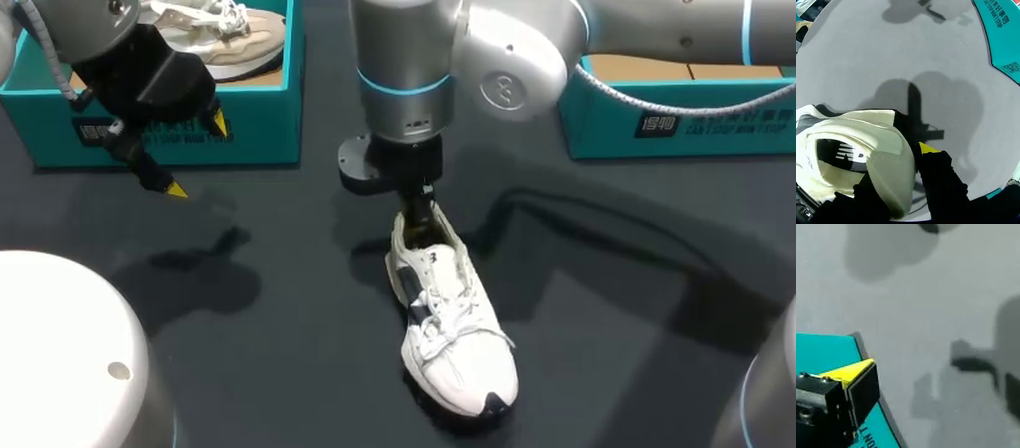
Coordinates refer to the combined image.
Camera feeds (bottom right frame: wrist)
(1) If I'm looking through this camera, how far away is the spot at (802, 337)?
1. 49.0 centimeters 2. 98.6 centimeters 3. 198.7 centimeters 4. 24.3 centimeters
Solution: 4
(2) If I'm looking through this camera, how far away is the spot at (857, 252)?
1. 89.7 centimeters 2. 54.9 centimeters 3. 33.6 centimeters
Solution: 3
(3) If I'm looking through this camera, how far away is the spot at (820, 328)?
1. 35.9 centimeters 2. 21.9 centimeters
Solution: 1
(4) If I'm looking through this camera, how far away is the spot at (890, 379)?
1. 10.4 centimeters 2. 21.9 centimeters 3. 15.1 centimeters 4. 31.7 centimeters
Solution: 4
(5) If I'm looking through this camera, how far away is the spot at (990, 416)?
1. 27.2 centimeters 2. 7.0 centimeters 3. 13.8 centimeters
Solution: 1
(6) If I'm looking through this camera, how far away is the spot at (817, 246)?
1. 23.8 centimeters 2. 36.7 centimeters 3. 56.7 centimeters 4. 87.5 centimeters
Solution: 2
